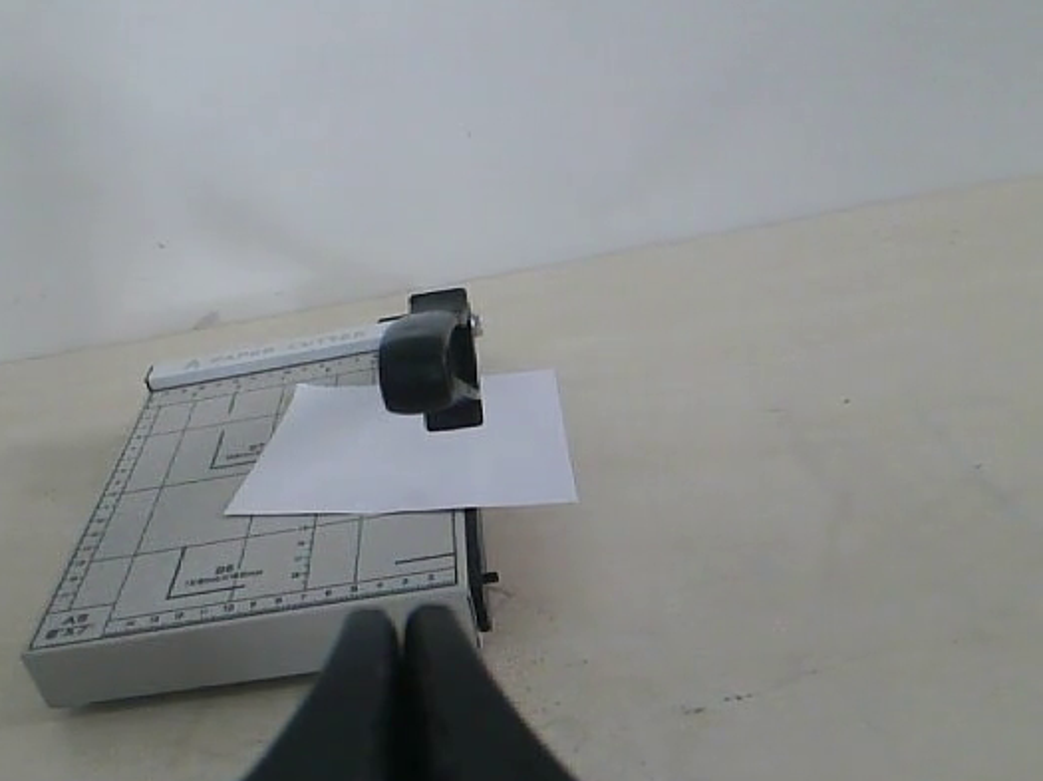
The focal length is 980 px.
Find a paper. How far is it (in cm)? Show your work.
Pixel: (342, 456)
Edges: (261, 455), (564, 436)
Apparent span = √((564 − 261)² + (455 − 436)²) = 304 px
Actual span ≈ 14.5 cm
Distance = focal length × actual span ÷ apparent span = 980 × 14.5 ÷ 304 = 46.7 cm
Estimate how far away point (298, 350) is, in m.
0.556
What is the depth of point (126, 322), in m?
0.723
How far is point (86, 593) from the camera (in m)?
0.410
